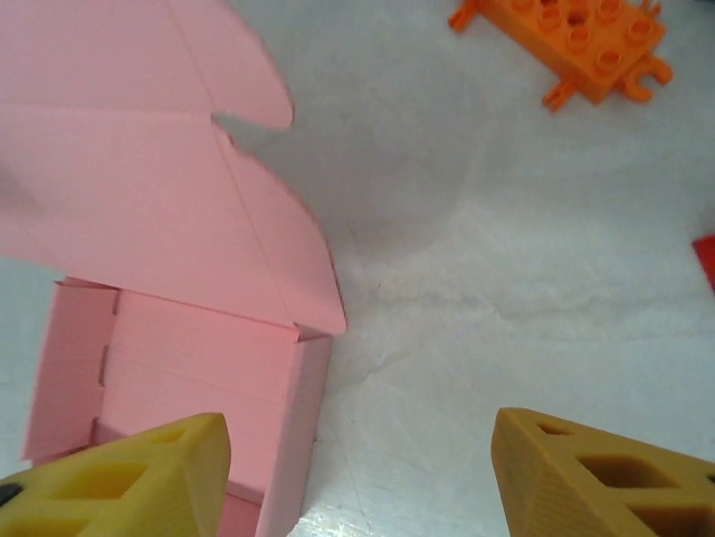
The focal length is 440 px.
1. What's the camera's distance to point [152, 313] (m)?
about 0.268 m
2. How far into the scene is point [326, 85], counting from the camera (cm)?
about 24.5 cm
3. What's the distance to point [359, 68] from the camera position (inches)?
about 9.4 in
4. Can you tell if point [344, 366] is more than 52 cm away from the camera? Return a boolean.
false
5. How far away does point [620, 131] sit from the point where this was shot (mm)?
about 198 mm
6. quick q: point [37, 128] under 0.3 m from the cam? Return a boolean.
true
